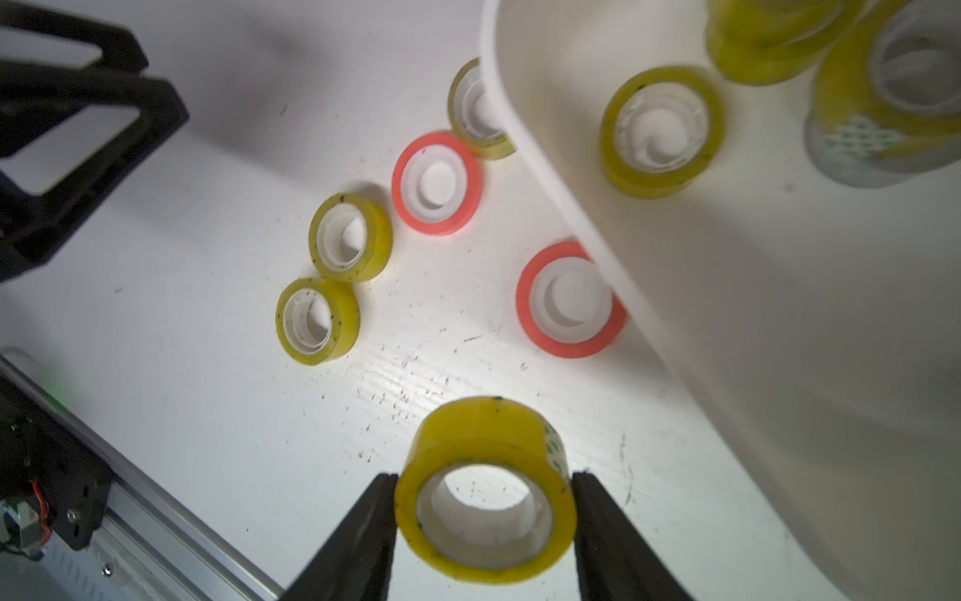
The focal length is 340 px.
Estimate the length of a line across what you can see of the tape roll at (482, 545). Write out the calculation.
Real span ~ 4.5 cm
Opposite edges: (395, 508), (569, 476)
Span in pixels = sqrt((569 - 395)**2 + (508 - 476)**2) = 177 px
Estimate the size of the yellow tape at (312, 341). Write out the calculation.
Real span ~ 4.6 cm
Opposite edges: (317, 280), (317, 363)
Span in pixels = 363 - 280 = 83 px
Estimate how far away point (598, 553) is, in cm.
7.5
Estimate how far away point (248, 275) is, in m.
0.23
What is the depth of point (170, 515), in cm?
26.1
